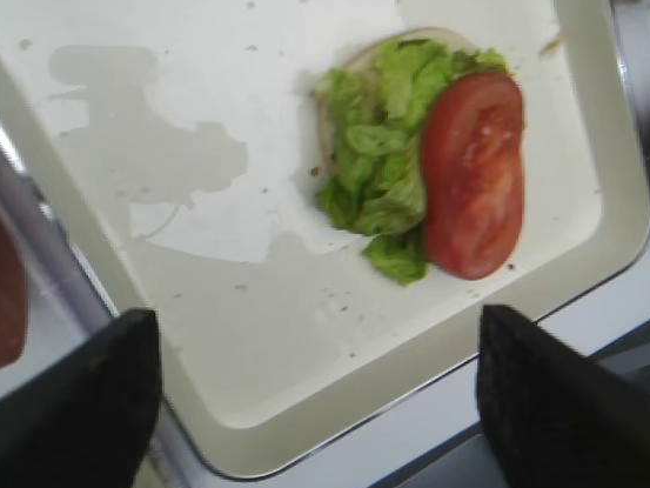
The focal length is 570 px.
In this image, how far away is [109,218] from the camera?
0.232 metres

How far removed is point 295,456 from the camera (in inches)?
10.42

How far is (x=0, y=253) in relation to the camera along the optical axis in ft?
0.666

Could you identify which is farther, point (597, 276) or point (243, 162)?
point (597, 276)

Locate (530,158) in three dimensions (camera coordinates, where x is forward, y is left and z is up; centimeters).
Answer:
(29.1, -10.4, 4.3)

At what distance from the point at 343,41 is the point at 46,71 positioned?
11.8 cm

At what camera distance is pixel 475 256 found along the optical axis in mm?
251

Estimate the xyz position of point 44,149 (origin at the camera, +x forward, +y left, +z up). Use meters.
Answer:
(0.217, 0.107, 0.036)

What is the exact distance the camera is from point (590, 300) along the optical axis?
33.1 cm

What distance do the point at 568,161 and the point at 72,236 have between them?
239mm

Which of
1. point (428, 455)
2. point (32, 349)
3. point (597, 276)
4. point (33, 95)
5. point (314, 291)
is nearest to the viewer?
point (33, 95)

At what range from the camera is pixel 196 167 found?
23.7cm

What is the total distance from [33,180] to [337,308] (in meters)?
0.143

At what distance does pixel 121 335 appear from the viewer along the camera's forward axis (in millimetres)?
102

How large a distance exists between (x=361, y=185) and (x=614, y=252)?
0.157 meters

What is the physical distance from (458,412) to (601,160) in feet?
0.502

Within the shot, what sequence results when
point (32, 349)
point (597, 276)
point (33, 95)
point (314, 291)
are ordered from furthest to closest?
point (597, 276) > point (314, 291) > point (32, 349) > point (33, 95)

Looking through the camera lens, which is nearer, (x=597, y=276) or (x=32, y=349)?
(x=32, y=349)

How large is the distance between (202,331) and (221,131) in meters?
0.089

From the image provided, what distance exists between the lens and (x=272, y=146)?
24.5 centimetres

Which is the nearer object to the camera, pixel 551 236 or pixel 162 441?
pixel 162 441

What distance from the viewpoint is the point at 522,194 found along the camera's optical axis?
0.878ft

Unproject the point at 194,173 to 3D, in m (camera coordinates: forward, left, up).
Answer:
(0.238, 0.054, 0.029)
